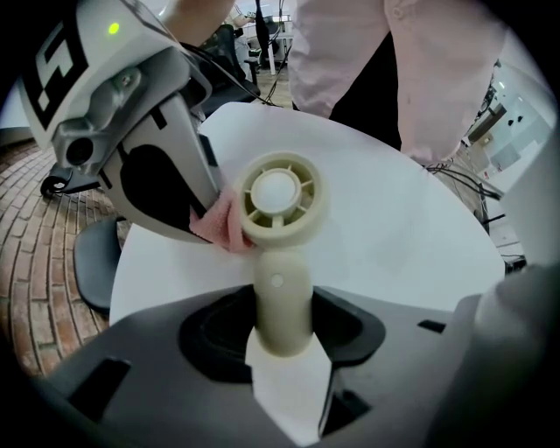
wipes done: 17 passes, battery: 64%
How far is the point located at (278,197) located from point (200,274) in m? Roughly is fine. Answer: roughly 0.12 meters
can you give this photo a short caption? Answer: robot grippers working over a white table
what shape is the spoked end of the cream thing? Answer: round, like a wheel
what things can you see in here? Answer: there's a white table, a cream object with a round spoked end, a pink cloth, robot grippers, a person in a light top, some cables and a brick-patterned floor.
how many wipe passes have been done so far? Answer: 17 passes
